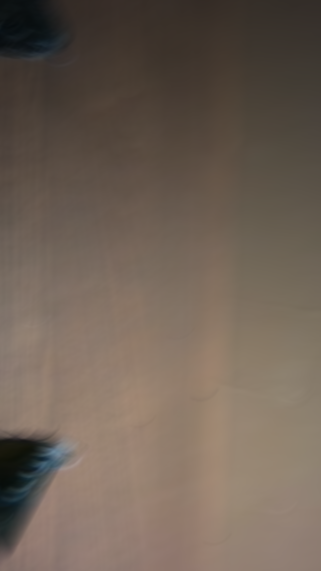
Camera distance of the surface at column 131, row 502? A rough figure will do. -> roughly 47 cm
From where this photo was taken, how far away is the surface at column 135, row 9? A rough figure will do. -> roughly 36 cm
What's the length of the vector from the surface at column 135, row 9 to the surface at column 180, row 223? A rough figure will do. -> roughly 23 cm
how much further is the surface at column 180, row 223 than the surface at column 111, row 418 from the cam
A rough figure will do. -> roughly 7 cm
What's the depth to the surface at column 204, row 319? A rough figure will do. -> roughly 57 cm
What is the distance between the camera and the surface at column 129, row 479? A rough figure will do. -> roughly 46 cm
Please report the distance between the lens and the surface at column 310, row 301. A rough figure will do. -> roughly 57 cm
